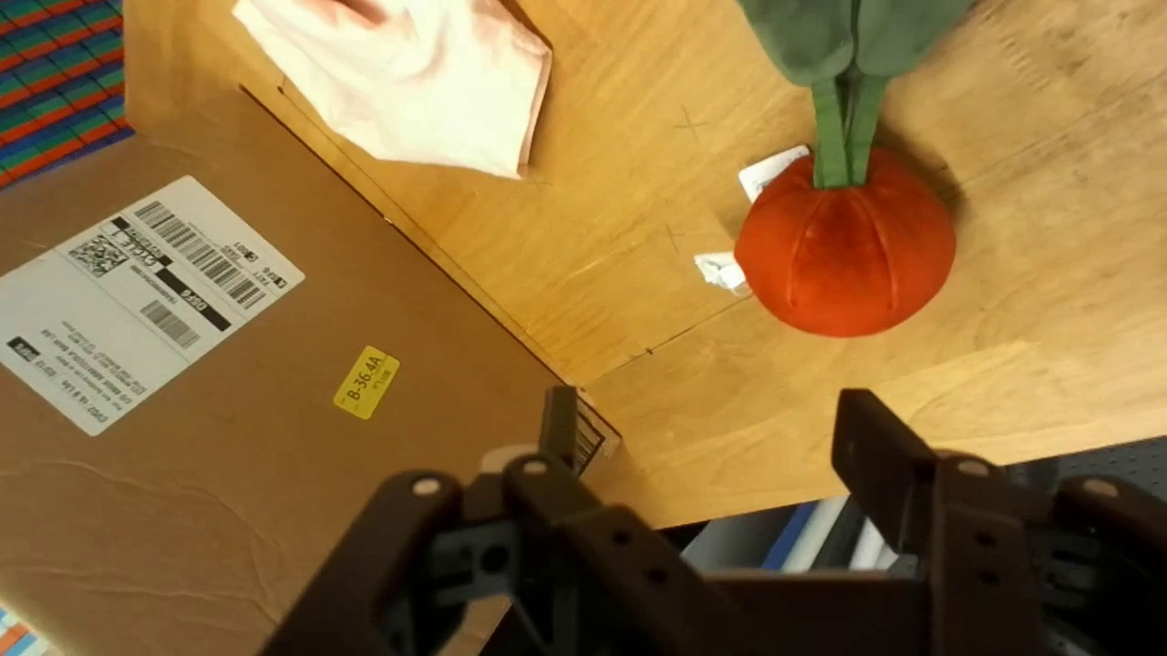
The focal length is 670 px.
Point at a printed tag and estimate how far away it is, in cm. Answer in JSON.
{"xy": [375, 370], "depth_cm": 44.8}
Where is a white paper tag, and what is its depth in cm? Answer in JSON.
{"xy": [135, 297], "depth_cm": 39.2}
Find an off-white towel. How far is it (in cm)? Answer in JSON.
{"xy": [419, 74], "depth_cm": 34.1}
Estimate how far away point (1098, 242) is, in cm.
26.7
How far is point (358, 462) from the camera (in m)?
0.421
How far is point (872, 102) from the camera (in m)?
0.245
